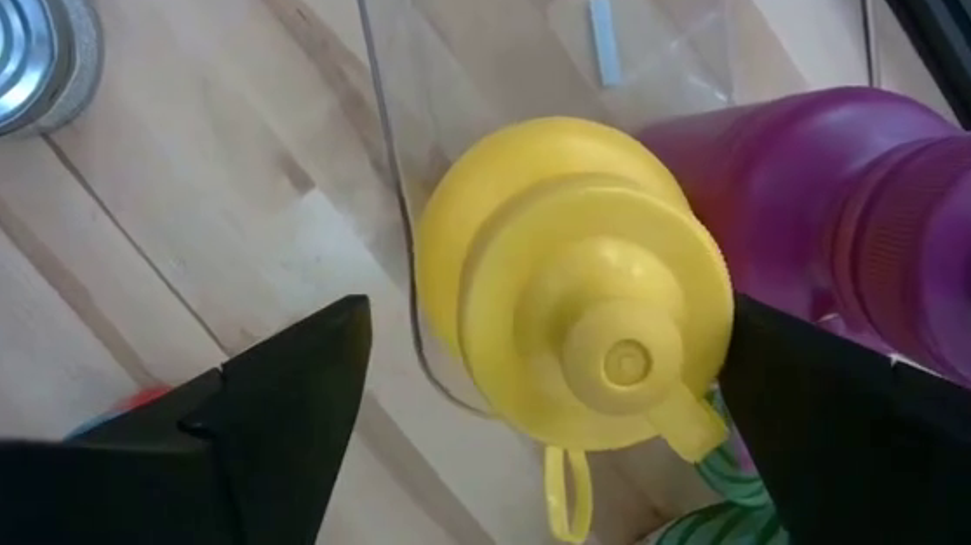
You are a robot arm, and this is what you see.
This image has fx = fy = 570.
Relative to the purple bottle seen at <919, 232>, is the camera's pointing error a leftward one?
[A] no [B] yes
Answer: B
From which side of the photo should a sideways-moving cover start so that the purple bottle seen at <919, 232> stays visible longer than the yellow bottle seen at <576, 305>, right or left?
[A] right [B] left
Answer: B
